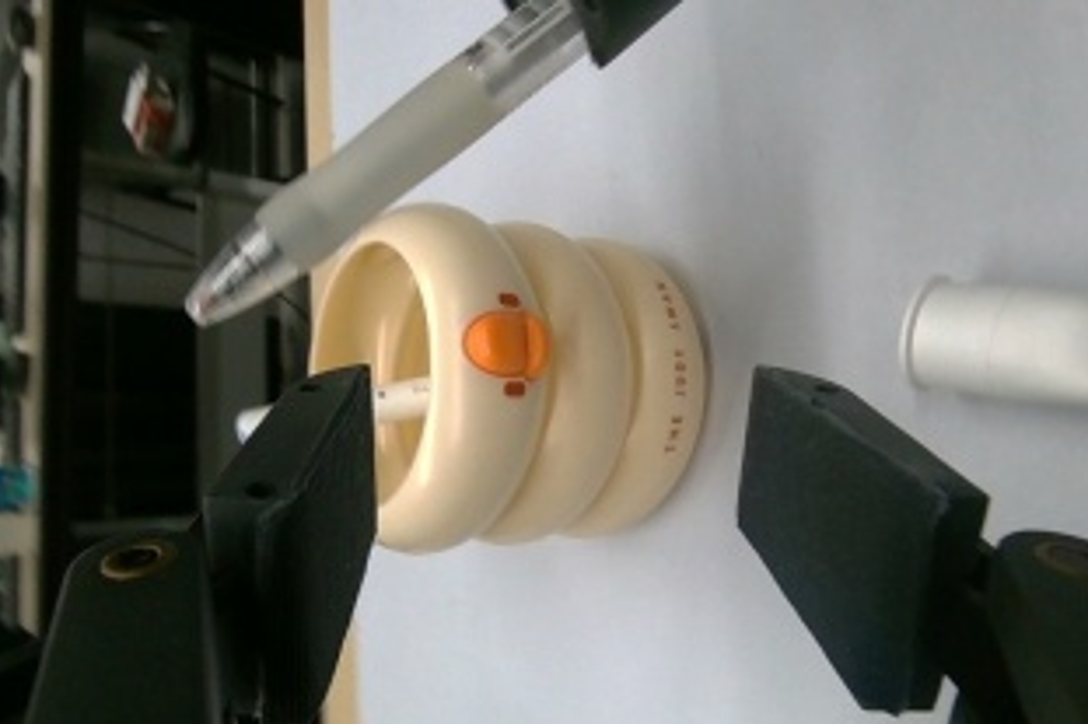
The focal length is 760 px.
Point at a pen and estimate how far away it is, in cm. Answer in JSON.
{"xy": [453, 110], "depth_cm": 11.5}
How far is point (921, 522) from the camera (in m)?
0.070
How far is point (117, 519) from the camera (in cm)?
162.3
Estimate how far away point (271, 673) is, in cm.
7.5
